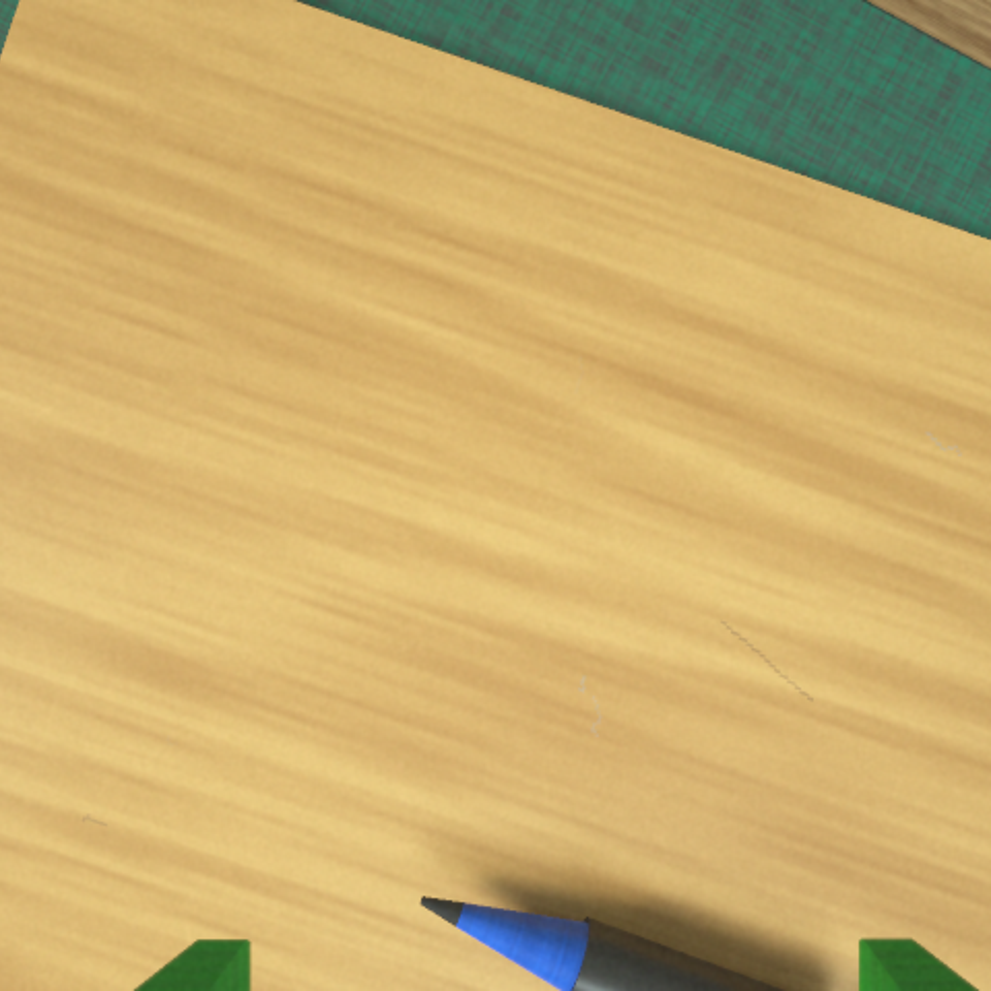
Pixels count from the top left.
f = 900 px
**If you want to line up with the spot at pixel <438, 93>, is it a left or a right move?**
I'd say left.

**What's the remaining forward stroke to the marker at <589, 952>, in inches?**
3.7 in ahead.

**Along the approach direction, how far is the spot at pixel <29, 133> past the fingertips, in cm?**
11.3 cm more.

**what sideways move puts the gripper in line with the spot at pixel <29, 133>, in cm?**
Maybe 12.9 cm left.

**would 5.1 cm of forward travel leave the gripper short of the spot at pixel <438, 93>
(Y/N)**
Y

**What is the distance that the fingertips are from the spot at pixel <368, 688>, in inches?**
Looks like 4.7 in.

